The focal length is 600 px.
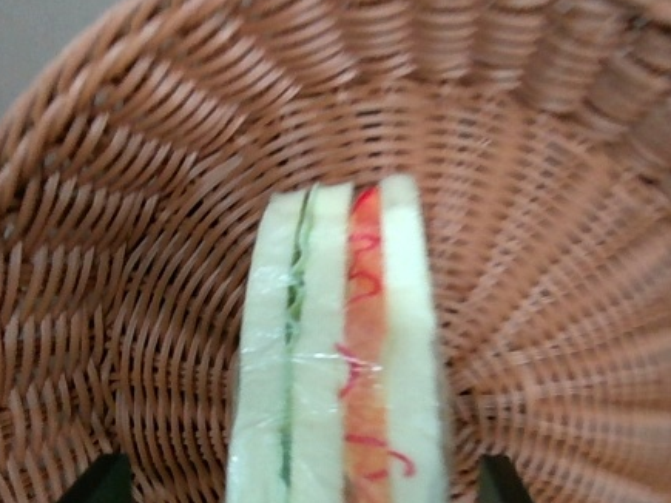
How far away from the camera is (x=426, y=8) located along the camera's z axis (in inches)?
6.83

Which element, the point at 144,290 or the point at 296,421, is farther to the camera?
the point at 144,290

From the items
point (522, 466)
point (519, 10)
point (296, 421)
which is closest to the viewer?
point (296, 421)

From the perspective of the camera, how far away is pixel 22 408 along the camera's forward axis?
0.637ft

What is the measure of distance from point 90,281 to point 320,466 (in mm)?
108

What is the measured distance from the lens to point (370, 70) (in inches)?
7.54

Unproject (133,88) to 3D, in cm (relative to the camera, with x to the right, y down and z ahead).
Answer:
(-5.7, -4.6, 17.1)

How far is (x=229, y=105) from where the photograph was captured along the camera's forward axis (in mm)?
191

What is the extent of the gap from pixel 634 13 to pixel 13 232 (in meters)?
0.183

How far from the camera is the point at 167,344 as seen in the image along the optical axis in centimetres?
21.1

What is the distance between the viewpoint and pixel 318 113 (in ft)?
0.651

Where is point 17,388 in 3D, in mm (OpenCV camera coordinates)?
(-102, 44, 194)

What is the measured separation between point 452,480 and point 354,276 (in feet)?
0.330

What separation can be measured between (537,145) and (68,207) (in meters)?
0.150

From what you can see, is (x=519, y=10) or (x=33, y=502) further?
(x=33, y=502)

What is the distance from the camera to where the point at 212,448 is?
0.215m

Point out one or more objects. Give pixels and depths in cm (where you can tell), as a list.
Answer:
- clear-wrapped sandwich (341, 420)
- basket floor (580, 281): 20.1 cm

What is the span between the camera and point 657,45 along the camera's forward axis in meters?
0.161
